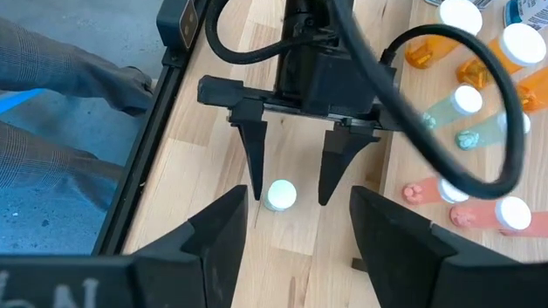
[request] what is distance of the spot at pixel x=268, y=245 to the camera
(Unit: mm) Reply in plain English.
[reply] The spot at pixel x=268, y=245 is at a depth of 302 mm.
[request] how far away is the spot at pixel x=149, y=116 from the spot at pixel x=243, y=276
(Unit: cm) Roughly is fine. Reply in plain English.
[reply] A string stretched from the spot at pixel x=243, y=276 to the spot at pixel x=149, y=116 would measure 20 cm.
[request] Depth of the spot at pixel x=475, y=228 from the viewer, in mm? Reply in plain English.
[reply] The spot at pixel x=475, y=228 appears at a camera distance of 274 mm.
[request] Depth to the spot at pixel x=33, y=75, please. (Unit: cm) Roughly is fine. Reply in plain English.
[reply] The camera sees the spot at pixel x=33, y=75 at a depth of 64 cm.
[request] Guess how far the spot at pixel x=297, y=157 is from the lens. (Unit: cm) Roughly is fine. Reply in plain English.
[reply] The z-distance from the camera to the spot at pixel x=297, y=157 is 33 cm.
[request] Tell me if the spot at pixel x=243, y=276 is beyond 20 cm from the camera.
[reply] yes
